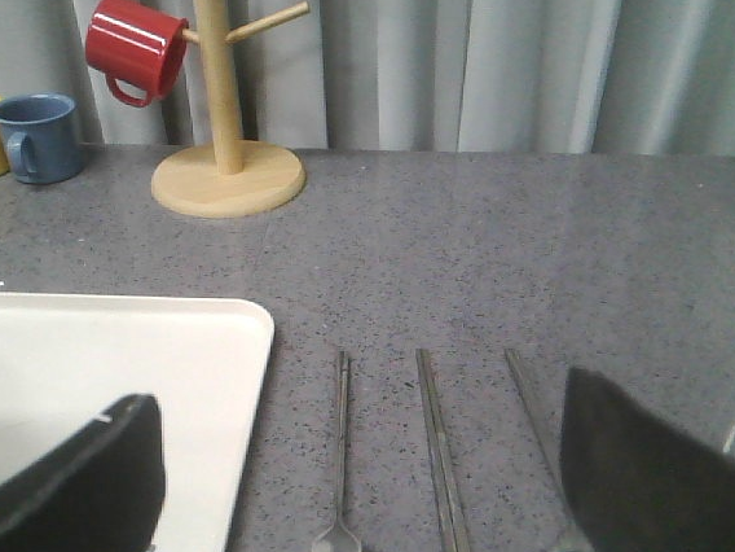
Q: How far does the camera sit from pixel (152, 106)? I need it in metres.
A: It's about 0.677m away.
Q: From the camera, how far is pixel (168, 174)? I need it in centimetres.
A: About 61.3cm.
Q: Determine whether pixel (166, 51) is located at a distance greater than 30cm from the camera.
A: Yes
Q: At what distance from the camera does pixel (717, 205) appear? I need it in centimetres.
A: About 60.8cm.
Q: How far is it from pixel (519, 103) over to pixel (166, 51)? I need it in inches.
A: About 13.9in apart.
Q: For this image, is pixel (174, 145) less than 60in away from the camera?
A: Yes
